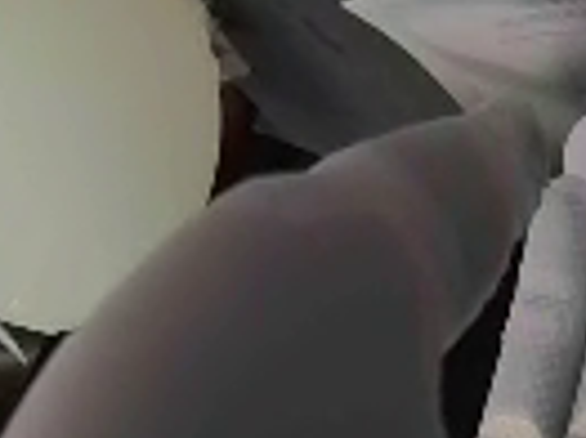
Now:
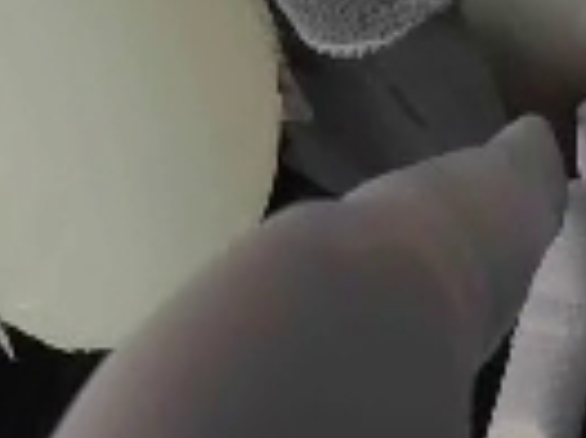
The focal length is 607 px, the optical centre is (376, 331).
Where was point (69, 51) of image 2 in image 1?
[11, 59]
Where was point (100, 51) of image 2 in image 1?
[38, 52]
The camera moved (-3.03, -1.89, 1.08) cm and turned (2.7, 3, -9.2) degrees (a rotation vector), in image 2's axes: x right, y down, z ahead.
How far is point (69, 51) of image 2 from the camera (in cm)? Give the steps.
In image 1: (11, 59)
Lens distortion: too large to triangulate
Depth ≈ 18.9 cm
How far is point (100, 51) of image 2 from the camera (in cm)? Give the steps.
In image 1: (38, 52)
Lens distortion: too large to triangulate
Depth ≈ 19.3 cm
